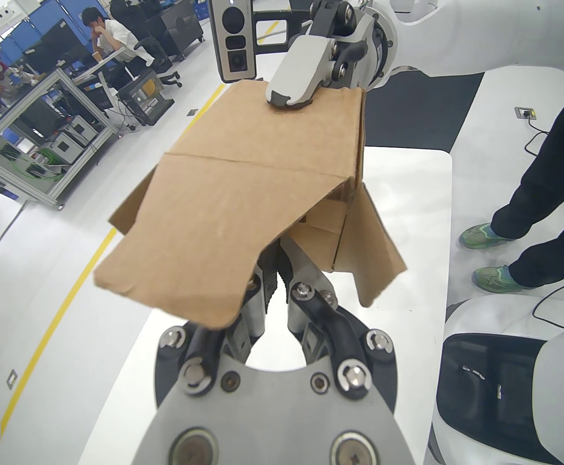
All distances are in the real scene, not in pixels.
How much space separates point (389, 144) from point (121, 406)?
4.892ft

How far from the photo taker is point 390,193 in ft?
1.575

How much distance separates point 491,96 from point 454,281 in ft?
4.827

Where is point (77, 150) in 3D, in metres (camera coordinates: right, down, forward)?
(-2.196, -0.942, 2.200)

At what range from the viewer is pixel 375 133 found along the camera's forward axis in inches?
43.66

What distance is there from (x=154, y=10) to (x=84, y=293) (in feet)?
13.776

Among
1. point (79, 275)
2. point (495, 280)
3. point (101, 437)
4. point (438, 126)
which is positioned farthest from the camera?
point (79, 275)

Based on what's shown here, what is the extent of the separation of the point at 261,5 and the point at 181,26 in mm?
1873

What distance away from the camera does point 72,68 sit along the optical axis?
2.019 meters

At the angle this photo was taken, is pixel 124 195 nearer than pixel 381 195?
No

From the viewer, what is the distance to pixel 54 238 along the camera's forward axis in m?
1.988

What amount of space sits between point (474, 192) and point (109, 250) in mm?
2532

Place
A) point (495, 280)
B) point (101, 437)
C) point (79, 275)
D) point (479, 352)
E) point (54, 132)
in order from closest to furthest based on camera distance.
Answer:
point (101, 437)
point (479, 352)
point (495, 280)
point (79, 275)
point (54, 132)

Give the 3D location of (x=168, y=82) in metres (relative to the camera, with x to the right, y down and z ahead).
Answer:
(-1.514, -2.167, 2.859)

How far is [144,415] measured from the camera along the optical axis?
40.4cm

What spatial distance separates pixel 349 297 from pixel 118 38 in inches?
136.04

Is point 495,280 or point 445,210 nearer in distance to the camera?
point 445,210

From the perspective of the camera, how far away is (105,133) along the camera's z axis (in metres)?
2.414

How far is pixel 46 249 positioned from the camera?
1947 millimetres

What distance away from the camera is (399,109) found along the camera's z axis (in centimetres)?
94.4

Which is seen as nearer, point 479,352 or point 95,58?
point 479,352

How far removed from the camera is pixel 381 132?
109.1 cm

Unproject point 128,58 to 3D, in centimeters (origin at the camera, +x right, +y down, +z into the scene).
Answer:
(-175.3, -211.3, 232.8)
